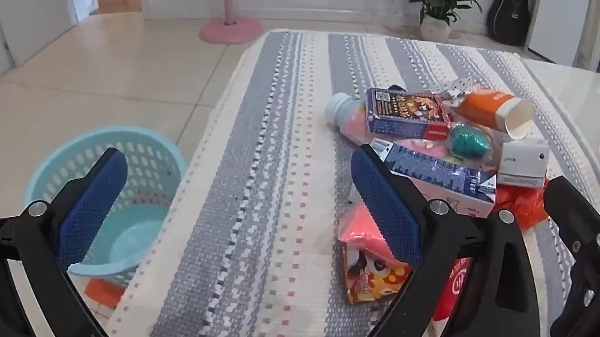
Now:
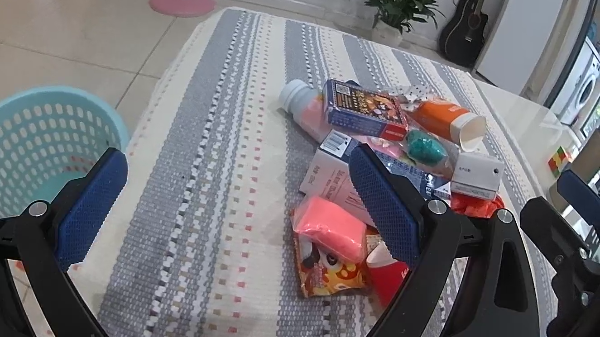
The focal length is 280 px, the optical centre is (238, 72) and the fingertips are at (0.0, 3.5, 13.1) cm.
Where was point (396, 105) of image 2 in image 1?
[437, 103]
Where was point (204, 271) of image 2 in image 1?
[255, 283]
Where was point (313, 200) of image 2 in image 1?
[359, 208]
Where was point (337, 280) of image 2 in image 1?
[384, 285]
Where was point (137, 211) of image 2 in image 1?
[194, 232]
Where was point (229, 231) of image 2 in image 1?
[280, 245]
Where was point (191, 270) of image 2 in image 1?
[243, 283]
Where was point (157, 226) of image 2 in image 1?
[213, 244]
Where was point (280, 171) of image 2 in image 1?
[330, 184]
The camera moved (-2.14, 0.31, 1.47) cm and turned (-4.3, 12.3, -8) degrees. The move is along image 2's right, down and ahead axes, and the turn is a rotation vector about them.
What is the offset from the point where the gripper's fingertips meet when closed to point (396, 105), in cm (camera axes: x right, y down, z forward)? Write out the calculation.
In image 1: (437, 103)
Lens distortion: too large to triangulate
Estimated depth ~ 27.6 cm
Right of the camera ~ 17.6 cm
Down from the camera ~ 3.7 cm
Offset = (right, down, depth) - fingertips = (17.6, 3.7, 27.6) - (0.0, 3.5, 13.1) = (17.6, 0.2, 14.5) cm
Between the fingers? no
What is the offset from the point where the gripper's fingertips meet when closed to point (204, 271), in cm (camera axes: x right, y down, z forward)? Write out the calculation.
In image 1: (255, 283)
Lens distortion: too large to triangulate
Estimated depth ~ 16.6 cm
Right of the camera ~ -2.6 cm
Down from the camera ~ 14.6 cm
Offset = (right, down, depth) - fingertips = (-2.6, 14.6, 16.6) - (0.0, 3.5, 13.1) = (-2.6, 11.1, 3.5) cm
Between the fingers? no
